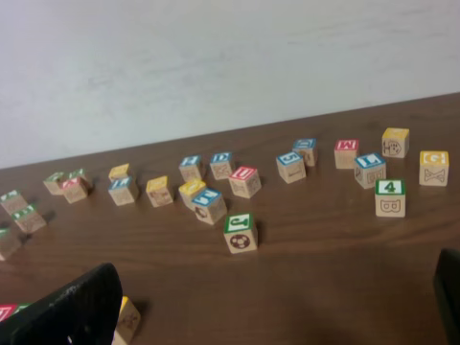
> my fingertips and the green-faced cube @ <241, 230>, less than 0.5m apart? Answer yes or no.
Yes.
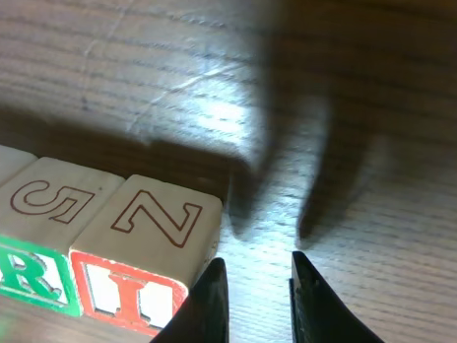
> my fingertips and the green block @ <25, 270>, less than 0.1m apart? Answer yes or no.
Yes.
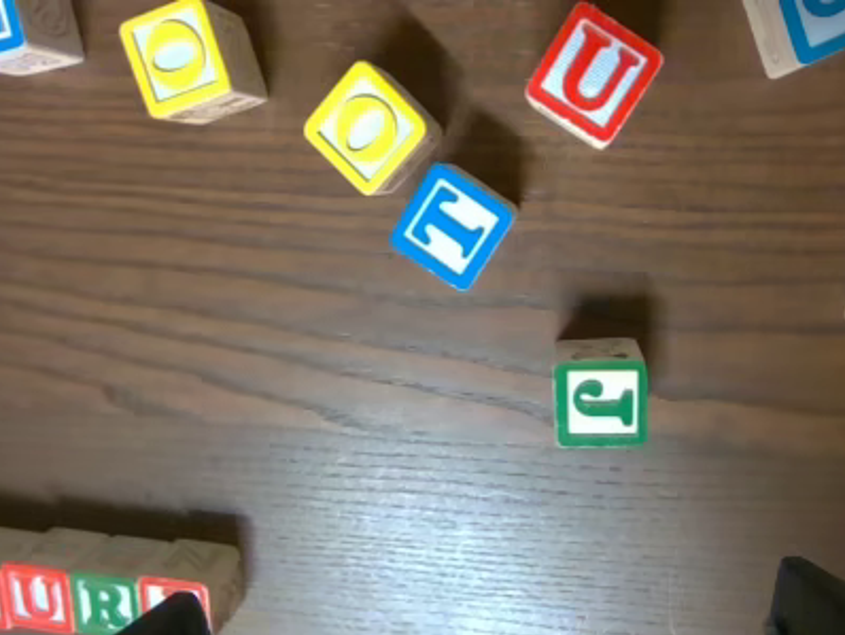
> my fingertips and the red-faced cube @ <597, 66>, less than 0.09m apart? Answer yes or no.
No.
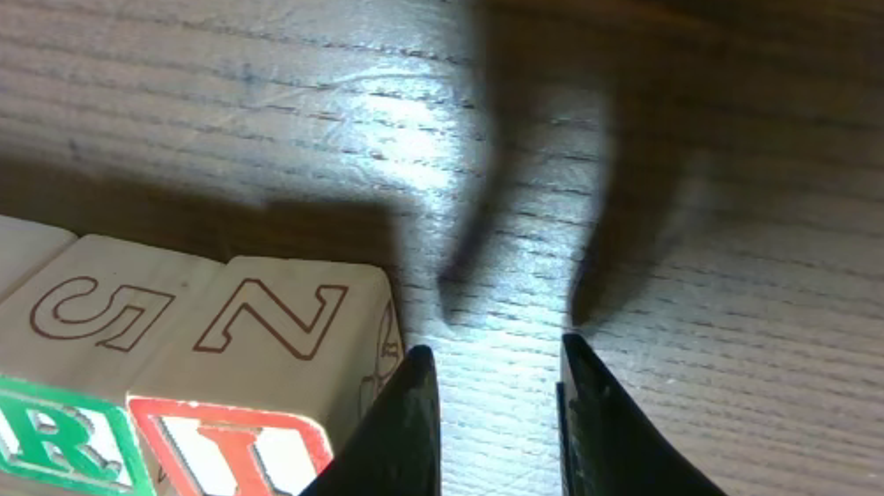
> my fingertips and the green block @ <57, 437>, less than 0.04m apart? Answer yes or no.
No.
